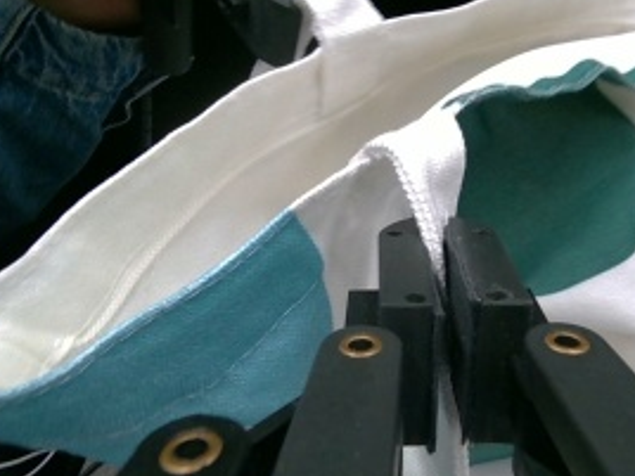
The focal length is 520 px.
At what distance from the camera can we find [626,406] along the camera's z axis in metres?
0.05

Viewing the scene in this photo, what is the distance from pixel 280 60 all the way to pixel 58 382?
4.54 inches

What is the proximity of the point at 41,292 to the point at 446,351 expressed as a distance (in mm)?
132

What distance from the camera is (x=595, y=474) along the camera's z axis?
0.05 meters

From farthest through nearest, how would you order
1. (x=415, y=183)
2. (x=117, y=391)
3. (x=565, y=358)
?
(x=117, y=391), (x=415, y=183), (x=565, y=358)

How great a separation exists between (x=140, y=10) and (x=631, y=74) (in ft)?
0.73

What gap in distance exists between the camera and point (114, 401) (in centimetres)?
14.0

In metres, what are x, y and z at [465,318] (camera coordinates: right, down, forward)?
(0.023, 0.013, 0.078)

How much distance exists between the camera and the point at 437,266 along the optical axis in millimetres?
95

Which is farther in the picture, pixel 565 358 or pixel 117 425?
pixel 117 425

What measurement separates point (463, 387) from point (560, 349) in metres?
0.02

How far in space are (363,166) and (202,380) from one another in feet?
0.25

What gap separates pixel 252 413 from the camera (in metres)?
0.16

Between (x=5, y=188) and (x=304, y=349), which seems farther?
(x=5, y=188)

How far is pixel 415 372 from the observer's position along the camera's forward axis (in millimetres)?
79

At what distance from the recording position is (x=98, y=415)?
141mm

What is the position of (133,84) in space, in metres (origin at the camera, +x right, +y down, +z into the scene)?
(-0.101, -0.086, 0.301)

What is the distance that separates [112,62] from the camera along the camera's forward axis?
28.0 centimetres

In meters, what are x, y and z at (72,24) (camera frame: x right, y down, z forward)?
(-0.117, -0.103, 0.263)

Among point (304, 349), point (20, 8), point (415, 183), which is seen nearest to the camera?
point (415, 183)

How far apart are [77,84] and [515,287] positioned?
0.27 metres

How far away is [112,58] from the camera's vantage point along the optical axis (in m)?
0.28

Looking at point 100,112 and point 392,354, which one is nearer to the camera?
point 392,354
